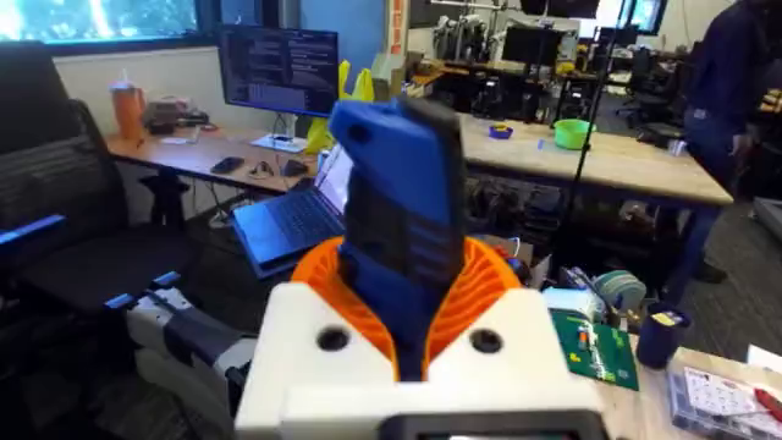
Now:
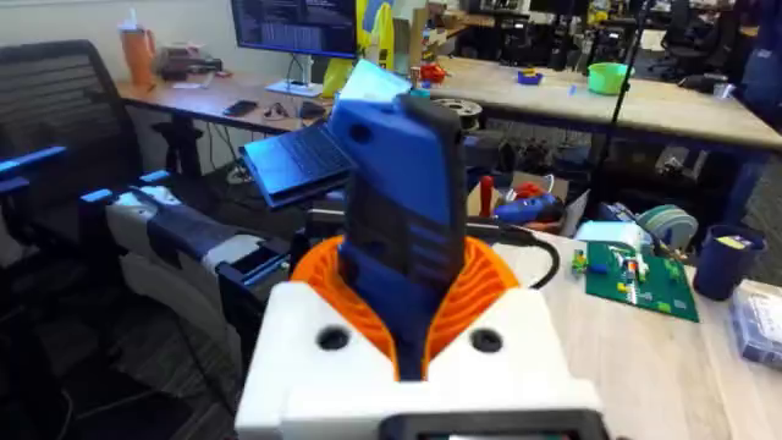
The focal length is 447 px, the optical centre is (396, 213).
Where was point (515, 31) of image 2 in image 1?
[487, 87]
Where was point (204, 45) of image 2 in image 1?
[191, 98]
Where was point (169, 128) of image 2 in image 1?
[156, 182]
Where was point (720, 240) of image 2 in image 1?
[654, 317]
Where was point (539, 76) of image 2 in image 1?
[509, 130]
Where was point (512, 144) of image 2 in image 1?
[486, 191]
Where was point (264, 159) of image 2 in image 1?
[252, 227]
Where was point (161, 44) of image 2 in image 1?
[150, 100]
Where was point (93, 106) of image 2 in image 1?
[82, 162]
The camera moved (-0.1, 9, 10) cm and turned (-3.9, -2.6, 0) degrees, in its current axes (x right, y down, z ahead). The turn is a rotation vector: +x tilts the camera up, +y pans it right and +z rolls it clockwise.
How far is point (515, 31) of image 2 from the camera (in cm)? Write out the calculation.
Match in image 1: (487, 87)
Lens distortion: small
With the camera's turn undone = (487, 87) rotated by (3.9, 2.6, 0) degrees = (511, 52)
Disparity in y = 52 − 31 = 21 px
Pixels from centre = 52 − 213 = -161 px
Depth = (focal length × move down − pixels from centre × move ahead) ÷ disparity = (447 × 9 − (-161) × 10) ÷ 21 = (4023 − (-1610)) ÷ 21 = 5633 ÷ 21 = 268.2 cm
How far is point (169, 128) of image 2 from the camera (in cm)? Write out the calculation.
Match in image 1: (156, 182)
Lens distortion: small
With the camera's turn undone = (156, 182) rotated by (3.9, 2.6, 0) degrees = (180, 152)
Disparity in y = 152 − 128 = 24 px
Pixels from centre = 152 − 213 = -61 px
Depth = (focal length × move down − pixels from centre × move ahead) ÷ disparity = (447 × 9 − (-61) × 10) ÷ 24 = (4023 − (-610)) ÷ 24 = 4633 ÷ 24 = 193.0 cm
